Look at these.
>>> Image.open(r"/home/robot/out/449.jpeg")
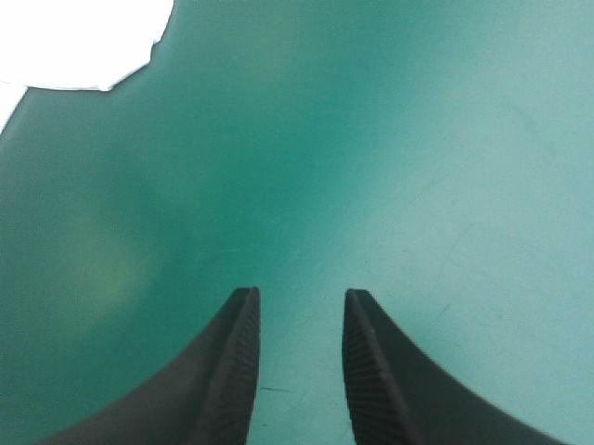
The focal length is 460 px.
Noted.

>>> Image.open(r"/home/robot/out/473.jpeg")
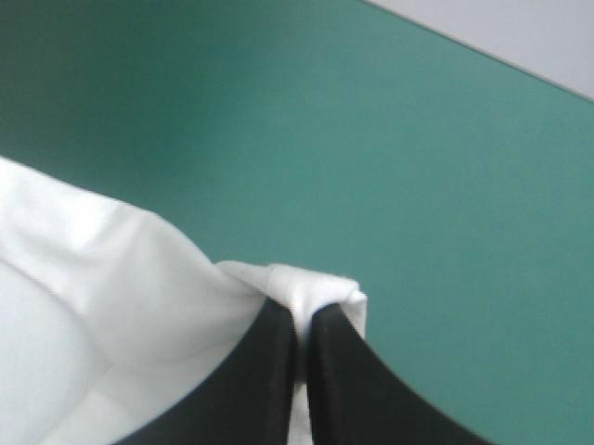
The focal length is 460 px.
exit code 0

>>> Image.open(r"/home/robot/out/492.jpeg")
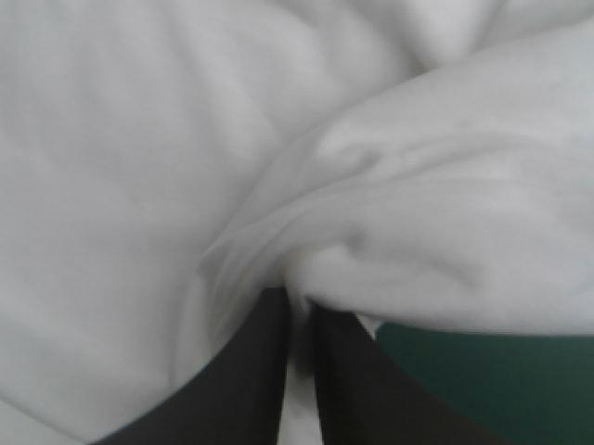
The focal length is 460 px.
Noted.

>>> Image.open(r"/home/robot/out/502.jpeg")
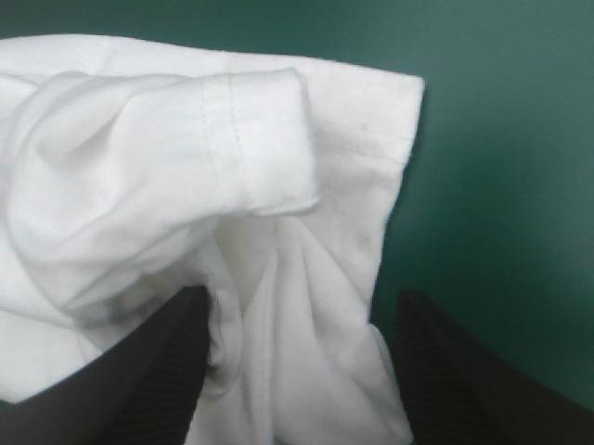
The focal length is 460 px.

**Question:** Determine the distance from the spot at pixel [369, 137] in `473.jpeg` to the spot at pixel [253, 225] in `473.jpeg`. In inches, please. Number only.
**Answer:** 3.6

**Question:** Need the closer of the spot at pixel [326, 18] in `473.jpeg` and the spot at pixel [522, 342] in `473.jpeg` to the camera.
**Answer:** spot at pixel [522, 342] in `473.jpeg`

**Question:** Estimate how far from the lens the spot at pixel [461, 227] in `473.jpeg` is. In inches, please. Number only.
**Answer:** 10.5

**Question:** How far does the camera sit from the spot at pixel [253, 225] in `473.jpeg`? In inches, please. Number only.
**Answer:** 9.8

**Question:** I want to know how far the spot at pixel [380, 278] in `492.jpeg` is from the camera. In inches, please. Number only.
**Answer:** 4.3

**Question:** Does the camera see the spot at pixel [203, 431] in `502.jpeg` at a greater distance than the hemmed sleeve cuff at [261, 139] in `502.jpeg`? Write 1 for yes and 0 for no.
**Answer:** 1

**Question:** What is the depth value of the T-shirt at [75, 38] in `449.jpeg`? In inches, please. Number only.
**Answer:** 18.1

